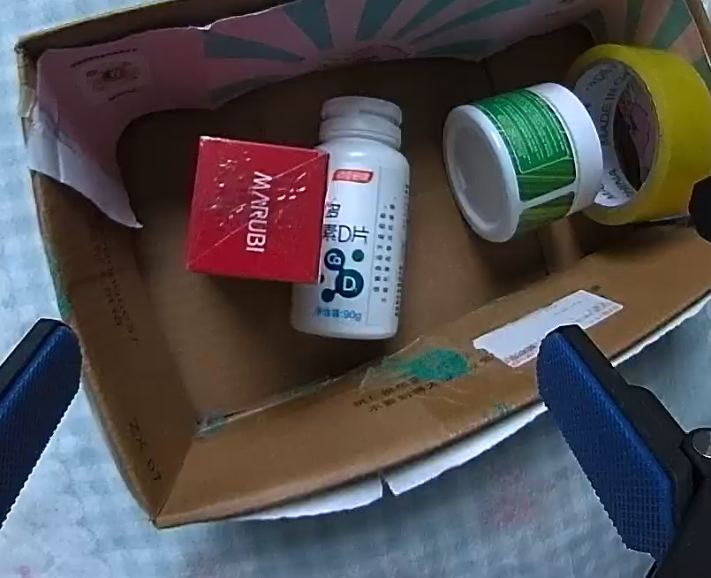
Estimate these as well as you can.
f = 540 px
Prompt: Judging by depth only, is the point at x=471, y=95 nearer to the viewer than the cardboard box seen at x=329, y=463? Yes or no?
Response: No

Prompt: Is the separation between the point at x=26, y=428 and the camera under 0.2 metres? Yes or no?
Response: Yes

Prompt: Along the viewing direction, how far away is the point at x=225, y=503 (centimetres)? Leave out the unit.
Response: 17.1

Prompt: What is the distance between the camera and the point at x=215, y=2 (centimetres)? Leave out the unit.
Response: 16.0

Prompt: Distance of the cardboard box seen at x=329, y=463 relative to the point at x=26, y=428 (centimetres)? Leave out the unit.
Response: 11.6

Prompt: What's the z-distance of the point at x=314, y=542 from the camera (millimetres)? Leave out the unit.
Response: 277

